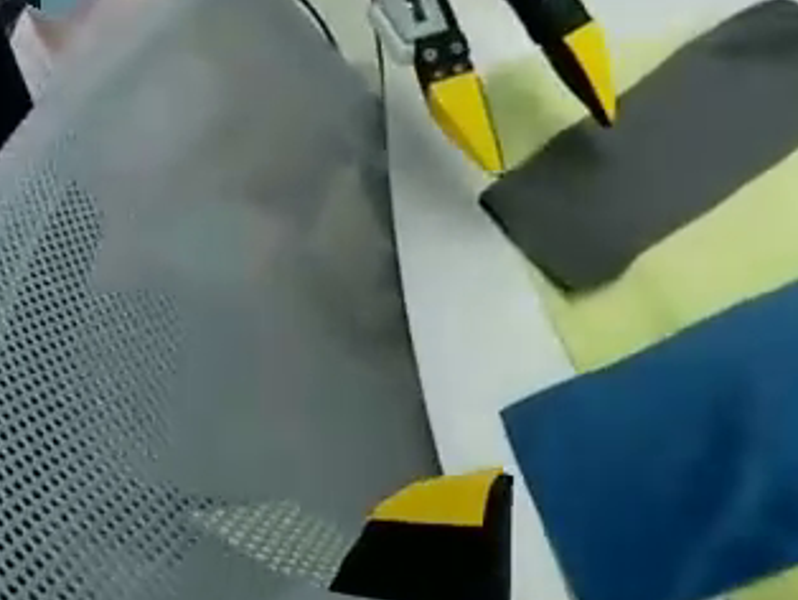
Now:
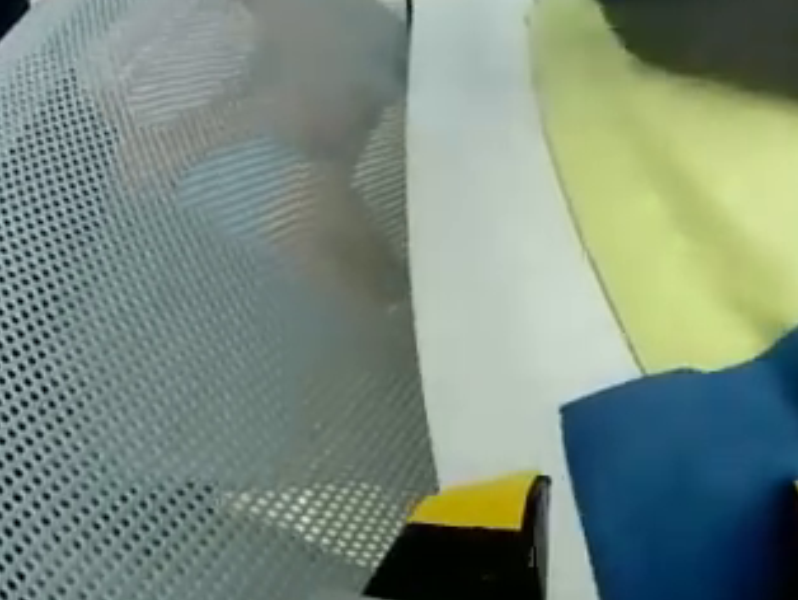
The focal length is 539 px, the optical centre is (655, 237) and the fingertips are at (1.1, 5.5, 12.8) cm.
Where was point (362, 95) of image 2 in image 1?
[346, 151]
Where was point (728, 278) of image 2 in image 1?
[640, 293]
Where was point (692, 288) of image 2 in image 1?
[614, 300]
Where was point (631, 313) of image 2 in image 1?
[566, 324]
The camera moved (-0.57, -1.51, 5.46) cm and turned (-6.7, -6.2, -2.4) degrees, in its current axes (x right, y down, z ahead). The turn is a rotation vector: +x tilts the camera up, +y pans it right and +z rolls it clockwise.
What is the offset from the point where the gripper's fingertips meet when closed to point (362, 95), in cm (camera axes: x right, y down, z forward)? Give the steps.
In image 1: (346, 151)
Lens distortion: too large to triangulate
Depth by eye ≈ 22.1 cm
Right of the camera ≈ -13.9 cm
Down from the camera ≈ -6.7 cm
From the fingertips = (right, down, depth) − fingertips = (-13.9, -6.7, 22.1) − (1.1, 5.5, 12.8) = (-15.0, -12.2, 9.3) cm
Is that point where the fingertips would close? no
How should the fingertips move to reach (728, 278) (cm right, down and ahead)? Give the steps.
In image 1: (640, 293)
Lens distortion: small
Without the rotation = (640, 293) rotated by (6.7, 6.2, 2.4) degrees = (697, 230)
Shift in y = 230 − 278 = -48 px
Pixels from centre = 230 − 237 = -7 px
Depth = (focal length × move down − pixels from centre × move ahead) / shift = (539 × (-1.51) − (-7) × 5.46) / (-48) = (-813.89 − (-38.22)) / (-48) = -775.67 / (-48) = 16.2 cm
Right of the camera = (x − centre x) × depth / focal length = (728 − 655) × 16.2 / 539 = 2.2 cm
Down from the camera = (y − centre y) × depth / focal length = (278 − 237) × 16.2 / 539 = 1.2 cm
From the fingertips = (right, down, depth) − fingertips = (2.2, 1.2, 16.2) − (1.1, 5.5, 12.8) = (1.1, -4.3, 3.4) cm
Is that point where the fingertips would close? no
